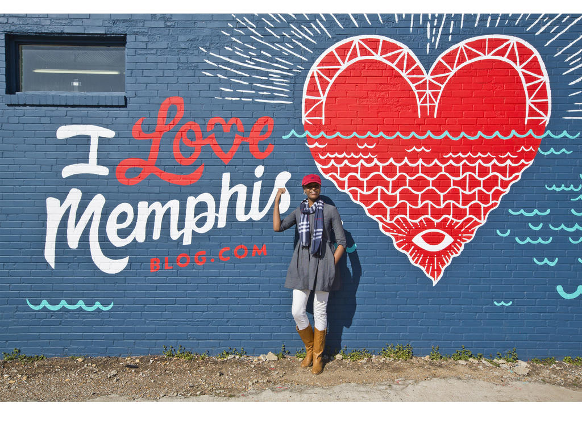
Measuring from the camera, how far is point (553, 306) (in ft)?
16.0

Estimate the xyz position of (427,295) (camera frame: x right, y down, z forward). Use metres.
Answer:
(1.68, 0.96, 4.88)

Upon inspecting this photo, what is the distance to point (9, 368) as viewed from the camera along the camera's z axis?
15.2ft

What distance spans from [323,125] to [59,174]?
3258 millimetres

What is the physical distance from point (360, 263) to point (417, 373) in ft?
4.58

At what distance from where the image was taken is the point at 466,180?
4832 millimetres

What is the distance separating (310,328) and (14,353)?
360cm

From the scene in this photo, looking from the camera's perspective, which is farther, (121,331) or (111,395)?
(121,331)

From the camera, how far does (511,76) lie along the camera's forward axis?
4.81 metres

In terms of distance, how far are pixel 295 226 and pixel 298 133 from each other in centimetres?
115

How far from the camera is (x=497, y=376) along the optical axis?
4508mm

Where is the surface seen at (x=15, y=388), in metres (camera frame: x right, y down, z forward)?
(-2.95, 1.83, 4.25)

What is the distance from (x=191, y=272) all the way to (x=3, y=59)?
11.2 ft

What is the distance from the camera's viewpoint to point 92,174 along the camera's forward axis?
4.82 metres

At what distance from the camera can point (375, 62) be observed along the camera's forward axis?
4.83 m

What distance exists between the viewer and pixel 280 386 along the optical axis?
4.24 meters

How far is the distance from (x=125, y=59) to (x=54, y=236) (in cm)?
232

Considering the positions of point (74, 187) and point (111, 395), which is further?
point (74, 187)

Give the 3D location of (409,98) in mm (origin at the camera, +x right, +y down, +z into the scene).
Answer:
(1441, -1455, 4816)

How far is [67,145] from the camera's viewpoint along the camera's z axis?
4.81 metres
